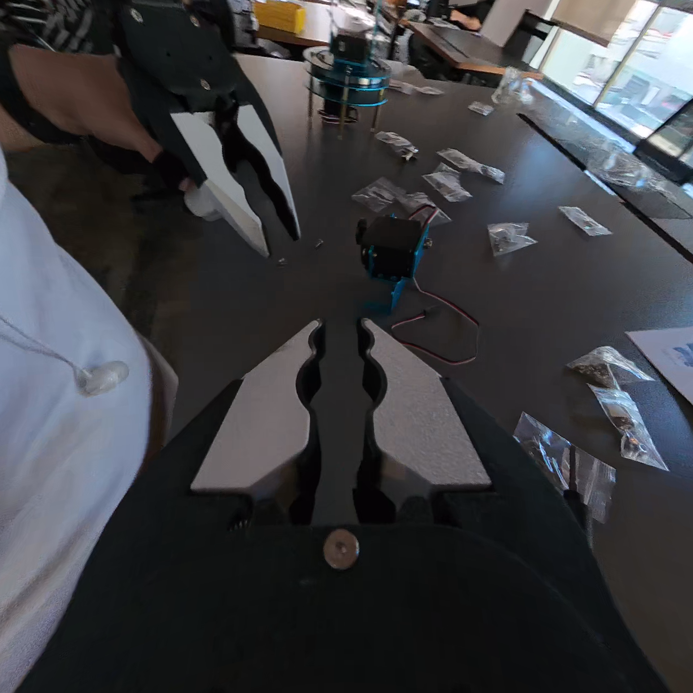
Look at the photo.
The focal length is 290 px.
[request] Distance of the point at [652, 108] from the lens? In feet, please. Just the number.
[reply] 9.4
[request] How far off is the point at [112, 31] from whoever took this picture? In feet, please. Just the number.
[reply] 0.6
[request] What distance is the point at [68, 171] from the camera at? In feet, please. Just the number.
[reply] 6.4
